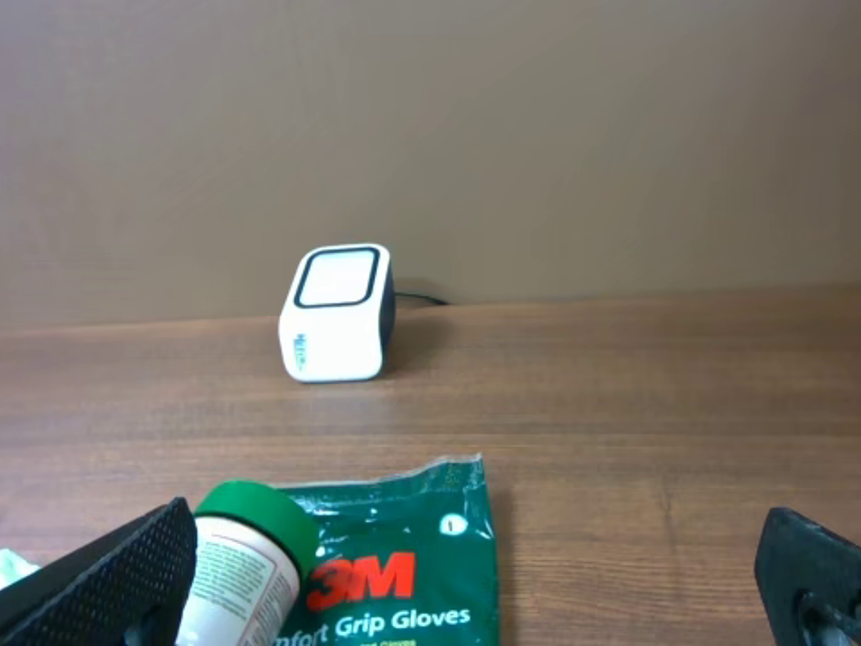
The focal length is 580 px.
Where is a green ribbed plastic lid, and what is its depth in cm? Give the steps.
Position in the image: (244, 501)
Opposite edges: (213, 489), (316, 548)
Size in the image = sqrt((316 - 213)**2 + (548 - 489)**2) = 119 px
Actual size ~ 5.8 cm
Depth = focal length * actual size / size in the image = 580 * 5.8 / 119 = 28.3 cm
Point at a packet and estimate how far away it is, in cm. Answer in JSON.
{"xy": [400, 589], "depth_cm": 29.0}
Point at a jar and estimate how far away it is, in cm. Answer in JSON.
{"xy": [257, 546], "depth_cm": 26.5}
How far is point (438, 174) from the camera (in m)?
0.582
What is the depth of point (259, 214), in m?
0.616
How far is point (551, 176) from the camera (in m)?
0.574
